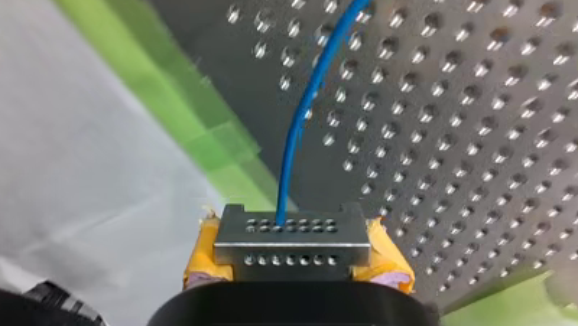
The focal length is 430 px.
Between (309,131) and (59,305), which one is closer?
(309,131)

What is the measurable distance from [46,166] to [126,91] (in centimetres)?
10.7

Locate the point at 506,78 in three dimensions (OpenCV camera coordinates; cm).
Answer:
(9.8, -3.8, 20.0)

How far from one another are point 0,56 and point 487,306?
0.34 m

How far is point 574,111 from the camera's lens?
0.20 meters

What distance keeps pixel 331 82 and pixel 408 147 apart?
5.5 centimetres

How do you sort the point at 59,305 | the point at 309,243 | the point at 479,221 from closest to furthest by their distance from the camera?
the point at 309,243 → the point at 479,221 → the point at 59,305

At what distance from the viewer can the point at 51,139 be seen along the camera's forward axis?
0.919 ft

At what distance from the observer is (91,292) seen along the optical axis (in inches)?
16.11

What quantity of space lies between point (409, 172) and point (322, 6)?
0.10m

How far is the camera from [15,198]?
33.4cm

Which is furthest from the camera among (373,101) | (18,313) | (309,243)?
(18,313)

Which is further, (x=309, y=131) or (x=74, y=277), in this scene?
(x=74, y=277)

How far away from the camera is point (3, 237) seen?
378 millimetres

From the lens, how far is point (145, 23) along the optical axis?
210 mm

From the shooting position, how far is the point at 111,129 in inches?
10.30

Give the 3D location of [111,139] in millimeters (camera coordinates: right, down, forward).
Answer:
(-109, -15, 267)

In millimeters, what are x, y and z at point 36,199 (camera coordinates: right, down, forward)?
(-192, 28, 329)

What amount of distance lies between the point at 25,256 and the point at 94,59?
0.26m

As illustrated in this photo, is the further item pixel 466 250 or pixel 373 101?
pixel 466 250

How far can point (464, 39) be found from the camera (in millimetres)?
192

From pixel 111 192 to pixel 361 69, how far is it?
19.4cm

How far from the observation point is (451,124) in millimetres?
218
